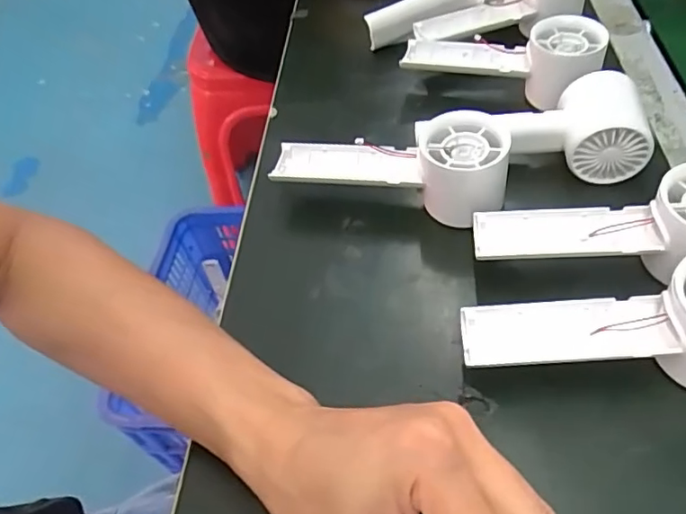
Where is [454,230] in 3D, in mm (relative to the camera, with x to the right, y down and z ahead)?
(77, -18, 377)

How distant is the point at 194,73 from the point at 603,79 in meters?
0.888

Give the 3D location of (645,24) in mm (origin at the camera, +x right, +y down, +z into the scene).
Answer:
(286, -220, 495)

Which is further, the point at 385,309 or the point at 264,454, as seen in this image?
the point at 385,309

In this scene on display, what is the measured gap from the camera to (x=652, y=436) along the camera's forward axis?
0.271 metres

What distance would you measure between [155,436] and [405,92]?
0.663 meters

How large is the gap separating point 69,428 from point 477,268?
127.1 cm

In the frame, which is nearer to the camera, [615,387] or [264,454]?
[264,454]

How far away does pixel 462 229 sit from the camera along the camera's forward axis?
37.1 cm

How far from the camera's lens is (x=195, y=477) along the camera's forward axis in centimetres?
29.7

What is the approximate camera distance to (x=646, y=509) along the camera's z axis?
0.831 feet

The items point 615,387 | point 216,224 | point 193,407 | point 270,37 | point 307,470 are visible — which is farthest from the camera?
point 216,224

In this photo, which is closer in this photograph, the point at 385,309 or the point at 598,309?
the point at 598,309

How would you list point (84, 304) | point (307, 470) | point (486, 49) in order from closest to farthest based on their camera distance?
point (307, 470)
point (84, 304)
point (486, 49)

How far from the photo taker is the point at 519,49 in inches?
16.91

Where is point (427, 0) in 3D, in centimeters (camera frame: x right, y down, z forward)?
(8.0, -24.1, 51.1)

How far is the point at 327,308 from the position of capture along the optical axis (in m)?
0.345

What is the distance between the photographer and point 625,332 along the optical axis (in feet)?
0.904

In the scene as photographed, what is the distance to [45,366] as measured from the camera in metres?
1.347

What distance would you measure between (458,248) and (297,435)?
0.197 m

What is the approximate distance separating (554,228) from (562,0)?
254 mm

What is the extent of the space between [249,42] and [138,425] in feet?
1.884

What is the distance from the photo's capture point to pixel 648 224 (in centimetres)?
30.6
